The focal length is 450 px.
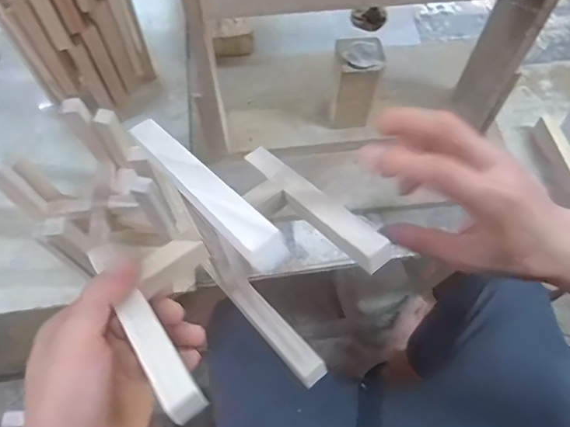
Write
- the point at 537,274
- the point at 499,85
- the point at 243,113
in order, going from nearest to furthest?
the point at 537,274, the point at 499,85, the point at 243,113

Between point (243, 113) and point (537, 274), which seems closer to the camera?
point (537, 274)

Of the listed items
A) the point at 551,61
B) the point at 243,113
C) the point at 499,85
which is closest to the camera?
the point at 499,85

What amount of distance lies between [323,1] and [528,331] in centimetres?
45.7

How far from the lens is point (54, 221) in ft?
1.396

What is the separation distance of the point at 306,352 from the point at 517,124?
1.831 ft

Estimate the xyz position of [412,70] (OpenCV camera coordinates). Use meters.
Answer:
(0.216, -0.243, 0.753)

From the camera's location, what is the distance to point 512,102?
2.330 ft

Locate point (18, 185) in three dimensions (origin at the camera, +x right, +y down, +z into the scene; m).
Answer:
(-0.281, -0.029, 0.476)

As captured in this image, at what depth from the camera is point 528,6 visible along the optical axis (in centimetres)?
47.1

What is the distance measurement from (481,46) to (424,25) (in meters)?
0.258

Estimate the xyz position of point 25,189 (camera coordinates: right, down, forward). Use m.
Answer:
(-0.279, -0.026, 0.486)

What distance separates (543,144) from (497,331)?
0.296 meters

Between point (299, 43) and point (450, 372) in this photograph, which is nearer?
point (450, 372)

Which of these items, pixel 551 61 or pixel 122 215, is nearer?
pixel 122 215

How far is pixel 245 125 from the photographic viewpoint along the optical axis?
64.7 cm

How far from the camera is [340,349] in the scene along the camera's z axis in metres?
1.179

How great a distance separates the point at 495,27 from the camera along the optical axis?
53.7 cm

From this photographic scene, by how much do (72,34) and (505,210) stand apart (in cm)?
50.8

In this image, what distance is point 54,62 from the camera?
556 mm

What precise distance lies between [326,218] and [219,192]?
0.094m

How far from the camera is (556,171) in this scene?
63.4 cm

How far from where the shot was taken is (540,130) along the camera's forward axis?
65.8 centimetres
